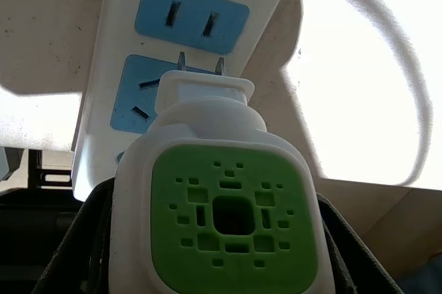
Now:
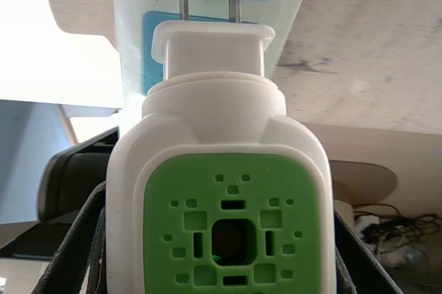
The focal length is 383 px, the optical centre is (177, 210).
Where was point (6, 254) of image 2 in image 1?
out of view
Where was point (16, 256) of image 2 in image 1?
out of view
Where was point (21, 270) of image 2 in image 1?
out of view
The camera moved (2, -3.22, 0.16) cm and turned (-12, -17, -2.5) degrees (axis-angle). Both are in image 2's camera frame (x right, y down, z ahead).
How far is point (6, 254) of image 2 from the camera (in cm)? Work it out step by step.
Same point in image 1: out of view, so can't triangulate
Estimated depth ≈ 36.6 cm
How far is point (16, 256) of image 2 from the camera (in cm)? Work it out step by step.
Same point in image 1: out of view, so can't triangulate
Estimated depth ≈ 36.5 cm
